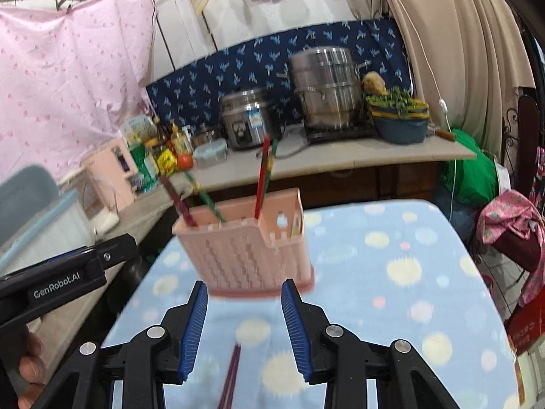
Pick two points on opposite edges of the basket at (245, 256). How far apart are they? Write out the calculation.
Real size ≈ 15.7 cm
Edges: (234, 200), (251, 297)
Apparent size = √((251 - 234)² + (297 - 200)²) = 98 px
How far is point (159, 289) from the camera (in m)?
0.465
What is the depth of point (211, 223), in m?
0.379
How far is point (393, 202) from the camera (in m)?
0.456
